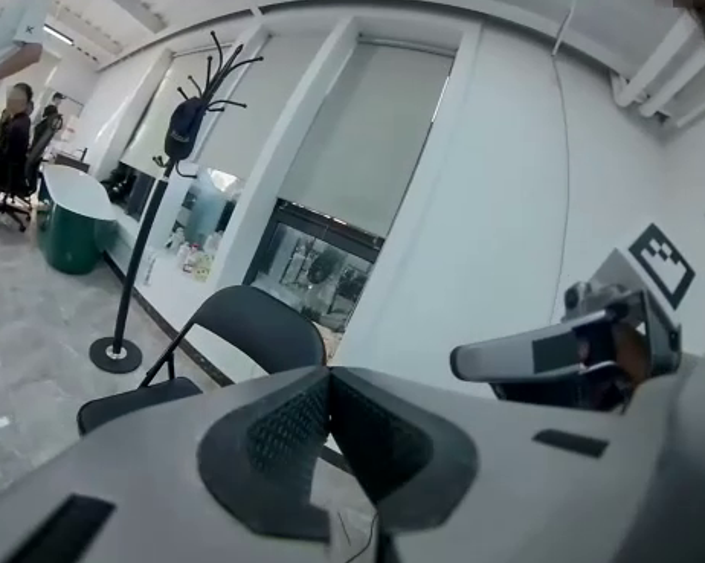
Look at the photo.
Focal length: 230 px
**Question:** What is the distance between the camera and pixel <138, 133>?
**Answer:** About 165.7 cm

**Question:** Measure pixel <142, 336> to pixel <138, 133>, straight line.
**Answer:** About 242.2 cm

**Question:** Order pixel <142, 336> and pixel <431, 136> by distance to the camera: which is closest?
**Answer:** Pixel <431, 136>

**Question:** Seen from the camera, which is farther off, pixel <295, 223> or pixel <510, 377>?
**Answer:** Pixel <295, 223>

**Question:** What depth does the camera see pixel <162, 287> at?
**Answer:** About 129.4 cm

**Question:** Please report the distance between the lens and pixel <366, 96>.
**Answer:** About 119.3 cm

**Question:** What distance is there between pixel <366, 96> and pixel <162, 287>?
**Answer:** About 189.1 cm

